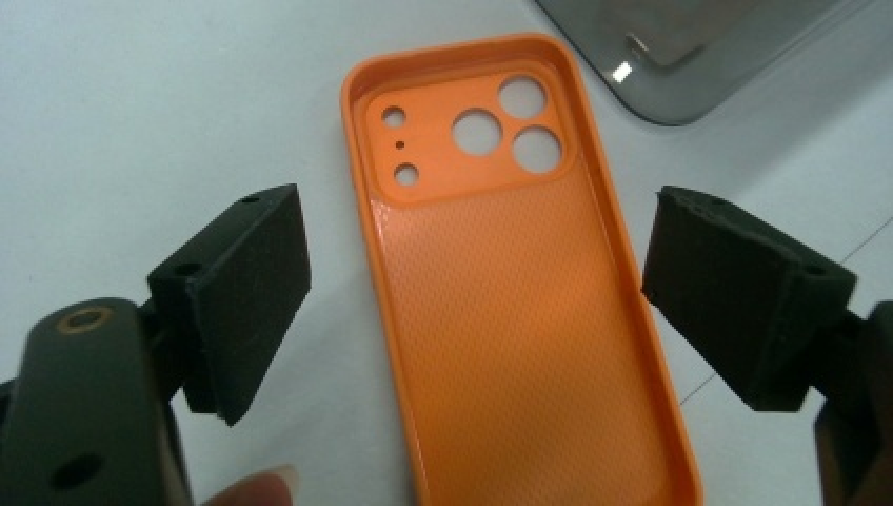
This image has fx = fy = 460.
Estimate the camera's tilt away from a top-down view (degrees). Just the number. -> 12
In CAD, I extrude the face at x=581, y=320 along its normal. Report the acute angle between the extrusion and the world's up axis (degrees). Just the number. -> 0
